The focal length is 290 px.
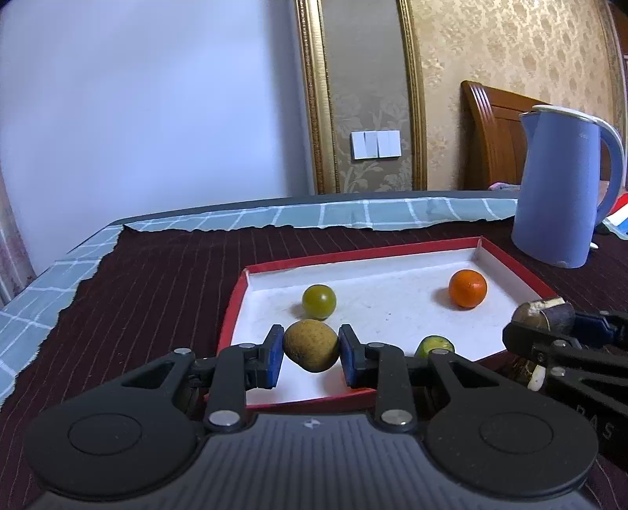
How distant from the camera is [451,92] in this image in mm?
889

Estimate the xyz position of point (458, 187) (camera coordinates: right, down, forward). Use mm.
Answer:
(589, -297, 1055)

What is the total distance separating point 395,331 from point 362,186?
73.6 cm

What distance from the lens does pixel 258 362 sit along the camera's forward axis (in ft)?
0.341

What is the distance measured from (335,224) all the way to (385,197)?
0.181m

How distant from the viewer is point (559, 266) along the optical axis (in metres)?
0.316

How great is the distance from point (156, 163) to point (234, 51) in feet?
1.470

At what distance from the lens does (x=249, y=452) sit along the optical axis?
0.160ft

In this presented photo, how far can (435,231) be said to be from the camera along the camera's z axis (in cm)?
44.0

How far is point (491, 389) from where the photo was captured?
2.49 inches

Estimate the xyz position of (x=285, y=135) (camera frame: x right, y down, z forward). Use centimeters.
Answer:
(-8.6, -40.9, 89.2)

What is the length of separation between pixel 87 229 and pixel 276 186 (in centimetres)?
74.3

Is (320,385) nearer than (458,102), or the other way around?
(320,385)

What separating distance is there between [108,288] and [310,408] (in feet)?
1.274

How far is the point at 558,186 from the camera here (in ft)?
0.947

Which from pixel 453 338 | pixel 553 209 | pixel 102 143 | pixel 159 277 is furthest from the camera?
pixel 102 143

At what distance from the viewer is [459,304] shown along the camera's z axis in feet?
0.891

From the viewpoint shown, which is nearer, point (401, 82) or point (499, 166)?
point (401, 82)

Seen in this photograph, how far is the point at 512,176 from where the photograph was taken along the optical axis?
93.8 cm

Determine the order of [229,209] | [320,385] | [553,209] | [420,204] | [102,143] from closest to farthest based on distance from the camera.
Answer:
1. [320,385]
2. [553,209]
3. [420,204]
4. [229,209]
5. [102,143]

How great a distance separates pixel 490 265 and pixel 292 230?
0.319 metres

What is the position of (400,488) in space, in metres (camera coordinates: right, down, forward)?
(0.015, 0.040, 0.038)

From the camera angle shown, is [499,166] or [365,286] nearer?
[365,286]
